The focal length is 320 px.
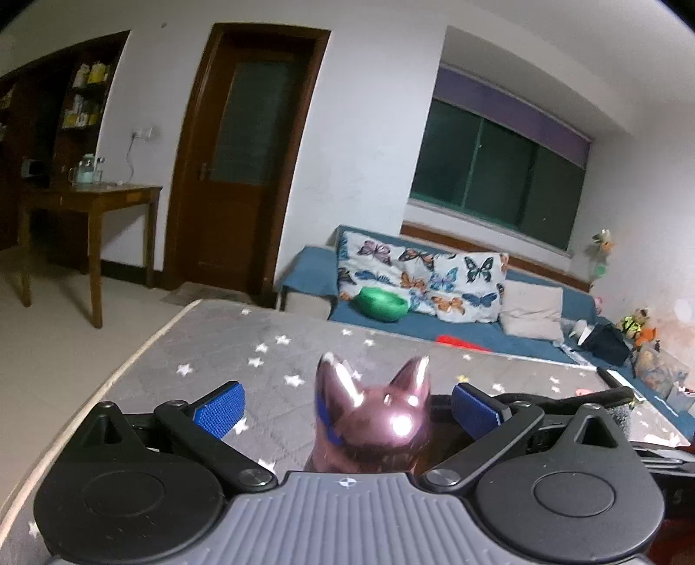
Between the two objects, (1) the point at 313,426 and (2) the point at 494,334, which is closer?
(1) the point at 313,426

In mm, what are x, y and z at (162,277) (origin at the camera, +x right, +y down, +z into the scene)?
(-1446, -221, 2193)

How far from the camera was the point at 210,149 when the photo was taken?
2.101 meters

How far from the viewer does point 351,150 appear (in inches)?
77.65

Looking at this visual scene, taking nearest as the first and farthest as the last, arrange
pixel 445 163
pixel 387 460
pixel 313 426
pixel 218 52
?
pixel 387 460
pixel 313 426
pixel 218 52
pixel 445 163

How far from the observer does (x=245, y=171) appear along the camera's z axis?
2.210 meters

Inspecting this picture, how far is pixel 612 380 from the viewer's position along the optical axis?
65.8cm

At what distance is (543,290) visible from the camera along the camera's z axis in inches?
82.57

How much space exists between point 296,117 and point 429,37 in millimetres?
1159

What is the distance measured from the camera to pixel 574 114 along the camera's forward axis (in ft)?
7.112

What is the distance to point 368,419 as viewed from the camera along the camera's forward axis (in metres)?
0.109

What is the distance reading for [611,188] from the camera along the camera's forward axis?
2.242m

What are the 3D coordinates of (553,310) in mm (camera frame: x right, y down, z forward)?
(1547, 40, 2094)

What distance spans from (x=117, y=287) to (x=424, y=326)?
2261mm

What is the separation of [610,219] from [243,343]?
336.8 centimetres

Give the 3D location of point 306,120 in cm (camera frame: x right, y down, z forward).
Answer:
(-28.1, -123.6, 188.4)

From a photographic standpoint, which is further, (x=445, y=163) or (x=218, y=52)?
(x=445, y=163)

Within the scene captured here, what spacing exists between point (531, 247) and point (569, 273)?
2.076 ft

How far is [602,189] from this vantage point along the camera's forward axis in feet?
7.780

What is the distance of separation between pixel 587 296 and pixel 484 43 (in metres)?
2.286

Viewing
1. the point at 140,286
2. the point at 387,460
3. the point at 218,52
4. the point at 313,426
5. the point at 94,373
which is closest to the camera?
the point at 387,460

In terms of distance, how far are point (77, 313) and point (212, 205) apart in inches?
51.66

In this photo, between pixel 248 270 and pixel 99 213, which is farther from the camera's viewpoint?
pixel 248 270
